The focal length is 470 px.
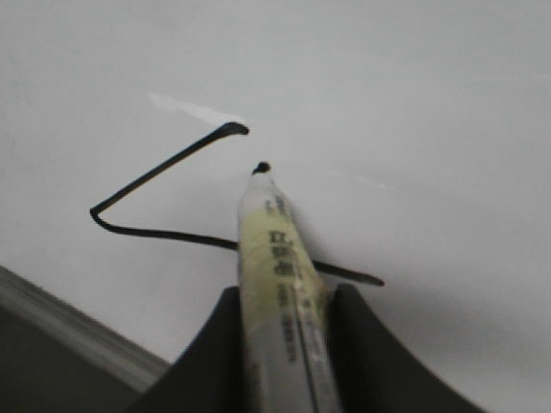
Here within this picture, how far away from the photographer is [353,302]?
0.336 ft

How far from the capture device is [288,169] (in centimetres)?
16.2

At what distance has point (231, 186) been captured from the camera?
173 millimetres

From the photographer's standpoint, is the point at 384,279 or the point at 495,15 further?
the point at 384,279

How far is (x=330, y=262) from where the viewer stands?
0.529 ft

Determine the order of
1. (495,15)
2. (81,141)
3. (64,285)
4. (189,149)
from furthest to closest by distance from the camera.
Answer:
(64,285), (81,141), (189,149), (495,15)

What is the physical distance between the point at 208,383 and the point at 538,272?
0.10 meters

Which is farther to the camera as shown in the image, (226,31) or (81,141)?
(81,141)

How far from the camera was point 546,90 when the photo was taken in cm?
12.3

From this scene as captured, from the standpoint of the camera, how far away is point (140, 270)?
0.657ft

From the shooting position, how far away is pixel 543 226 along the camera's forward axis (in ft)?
0.43

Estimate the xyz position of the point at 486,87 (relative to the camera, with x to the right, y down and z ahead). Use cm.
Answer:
(5.8, -3.3, 12.9)

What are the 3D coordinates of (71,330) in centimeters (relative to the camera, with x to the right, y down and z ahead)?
(-9.3, 5.6, 22.2)

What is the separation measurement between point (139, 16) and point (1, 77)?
8.2 cm

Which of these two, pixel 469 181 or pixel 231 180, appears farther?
pixel 231 180

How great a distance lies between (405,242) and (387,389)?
0.08m

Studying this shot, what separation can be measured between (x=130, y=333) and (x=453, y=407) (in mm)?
167

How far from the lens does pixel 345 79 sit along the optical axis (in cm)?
14.7

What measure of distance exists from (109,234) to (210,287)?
0.173 ft

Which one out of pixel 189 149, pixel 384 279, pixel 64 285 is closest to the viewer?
pixel 384 279

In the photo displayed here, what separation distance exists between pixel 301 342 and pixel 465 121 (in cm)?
8.3

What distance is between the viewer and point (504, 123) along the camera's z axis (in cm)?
12.9

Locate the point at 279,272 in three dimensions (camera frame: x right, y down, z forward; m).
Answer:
(0.001, 0.014, 0.102)
